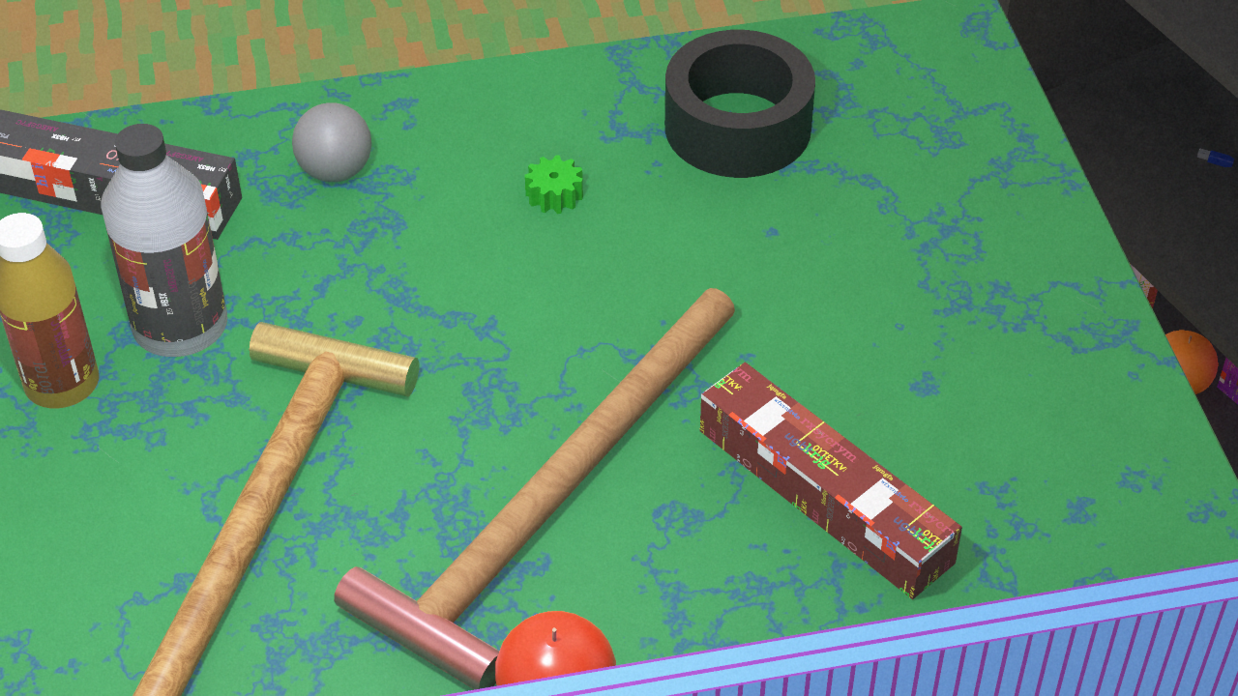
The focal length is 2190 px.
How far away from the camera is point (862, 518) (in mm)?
1333

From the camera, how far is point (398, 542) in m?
1.37

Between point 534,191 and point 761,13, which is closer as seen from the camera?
point 534,191

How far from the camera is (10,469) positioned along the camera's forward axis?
1.41 meters

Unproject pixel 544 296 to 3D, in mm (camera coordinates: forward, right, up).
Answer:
(1510, -52, 36)

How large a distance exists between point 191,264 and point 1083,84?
130.4 centimetres

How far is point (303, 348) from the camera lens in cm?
144.5

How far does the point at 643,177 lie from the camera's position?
1.59 meters

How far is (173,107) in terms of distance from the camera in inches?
64.60

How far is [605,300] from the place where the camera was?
4.947 ft

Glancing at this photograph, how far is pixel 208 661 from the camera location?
1.31 m

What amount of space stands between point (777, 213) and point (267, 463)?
418 mm

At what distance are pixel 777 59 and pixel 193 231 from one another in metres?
0.46

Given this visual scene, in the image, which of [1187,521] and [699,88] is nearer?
[1187,521]

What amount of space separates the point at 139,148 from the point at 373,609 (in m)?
0.32

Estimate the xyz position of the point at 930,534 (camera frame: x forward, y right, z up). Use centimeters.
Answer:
(132.4, 18.8, -11.2)

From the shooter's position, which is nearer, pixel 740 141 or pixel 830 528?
pixel 830 528
